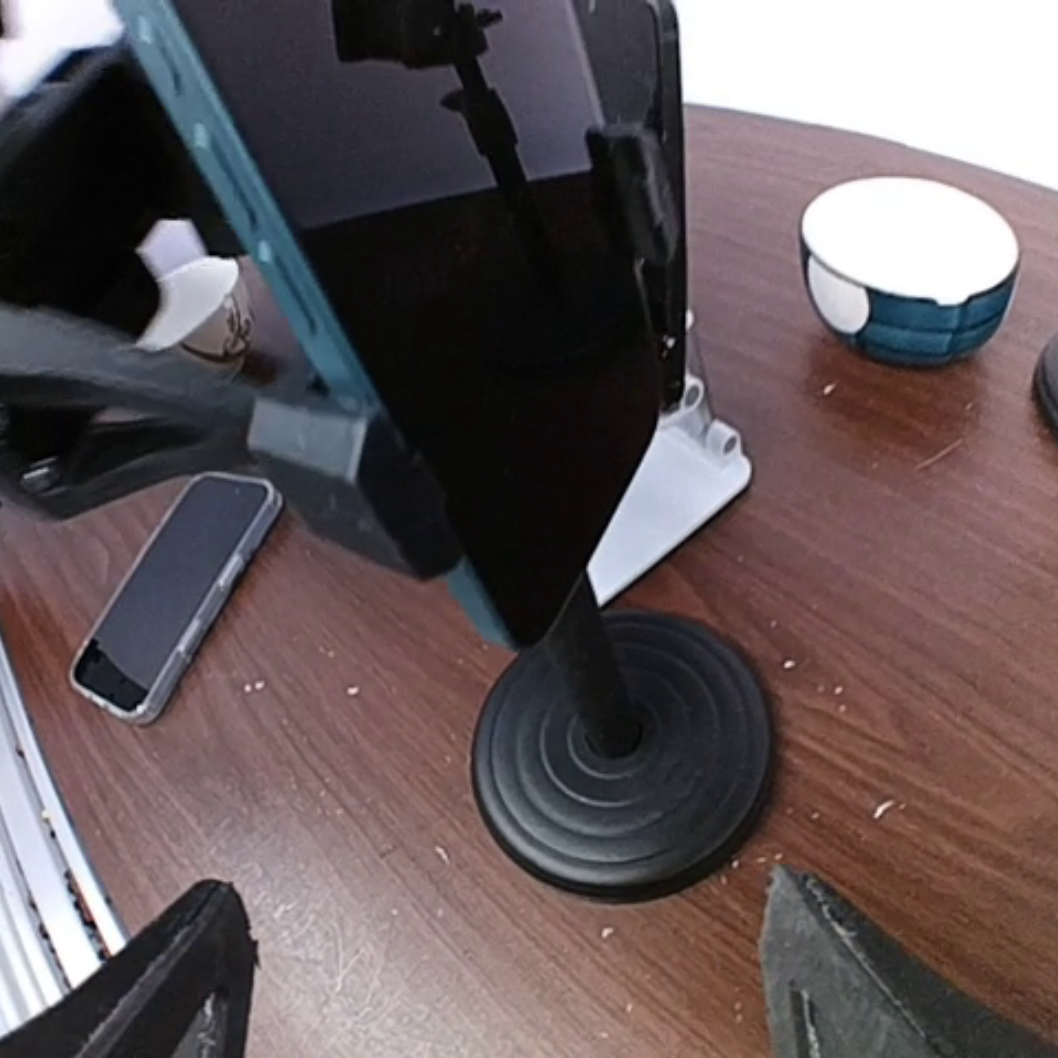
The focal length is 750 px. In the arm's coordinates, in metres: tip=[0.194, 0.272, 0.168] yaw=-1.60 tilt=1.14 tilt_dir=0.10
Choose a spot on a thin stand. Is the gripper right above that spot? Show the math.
Thin stand: pixel (627, 743)
Spot straight below the gripper: (645, 995)
Error right in the image ≈ 0.004 m
Error up in the image ≈ 0.085 m
Image right, in the arm's axes = (cos(yaw), sin(yaw)) = (cos(-1.60), sin(-1.60)) = (-0.029, -1.000)
Image up, in the arm's axes = (-sin(yaw), cos(yaw)) = (1.000, -0.029)
Move = error right * image right + error up * image up = 0.004 * (-0.029, -1.000) + 0.085 * (1.000, -0.029) = (0.085, -0.006) m
New position = tip + move = (0.194, 0.272) + (0.085, -0.006) = (0.279, 0.266) m
Length of the move = sqrt(0.085^2 + (-0.006)^2) = 0.085 m
Lined up (within 0.02 m)? 0.085 >= 0.02, so no
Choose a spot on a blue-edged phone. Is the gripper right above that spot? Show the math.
Blue-edged phone: pixel (391, 148)
Spot straight below the gripper: (645, 995)
Error right in the image ≈ 0.009 m, after correcting for the viewing angle (in raw pixels, the point is left of the landing spot)
Error up in the image ≈ 0.071 m
Image right, in the arm's axes = (cos(yaw), sin(yaw)) = (cos(-1.60), sin(-1.60)) = (-0.029, -1.000)
Image up, in the arm's axes = (-sin(yaw), cos(yaw)) = (1.000, -0.029)
Move = error right * image right + error up * image up = 0.009 * (-0.029, -1.000) + 0.071 * (1.000, -0.029) = (0.071, -0.011) m
New position = tip + move = (0.194, 0.272) + (0.071, -0.011) = (0.265, 0.261) m
Length of the move = sqrt(0.071^2 + (-0.011)^2) = 0.072 m
Lined up (within 0.02 m)? 0.072 >= 0.02, so no
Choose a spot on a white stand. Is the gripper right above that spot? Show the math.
White stand: pixel (695, 468)
Spot straight below the gripper: (645, 995)
Error right in the image ≈ 0.049 m
Error up in the image ≈ 0.216 m
Image right, in the arm's axes = (cos(yaw), sin(yaw)) = (cos(-1.60), sin(-1.60)) = (-0.029, -1.000)
Image up, in the arm's axes = (-sin(yaw), cos(yaw)) = (1.000, -0.029)
Move = error right * image right + error up * image up = 0.049 * (-0.029, -1.000) + 0.216 * (1.000, -0.029) = (0.215, -0.055) m
New position = tip + move = (0.194, 0.272) + (0.215, -0.055) = (0.409, 0.217) m
Length of the move = sqrt(0.215^2 + (-0.055)^2) = 0.222 m
Lined up (within 0.02 m)? 0.222 >= 0.02, so no
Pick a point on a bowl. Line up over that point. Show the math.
Bowl: pixel (911, 263)
Spot straight below the gripper: (645, 995)
Error right in the image ≈ 0.171 m
Error up in the image ≈ 0.261 m
Image right, in the arm's axes = (cos(yaw), sin(yaw)) = (cos(-1.60), sin(-1.60)) = (-0.029, -1.000)
Image up, in the arm's axes = (-sin(yaw), cos(yaw)) = (1.000, -0.029)
Move = error right * image right + error up * image up = 0.171 * (-0.029, -1.000) + 0.261 * (1.000, -0.029) = (0.256, -0.179) m
New position = tip + move = (0.194, 0.272) + (0.256, -0.179) = (0.450, 0.093) m
Length of the move = sqrt(0.256^2 + (-0.179)^2) = 0.312 m
Lined up to begin with (within 0.02 m)? 0.312 >= 0.02, so no
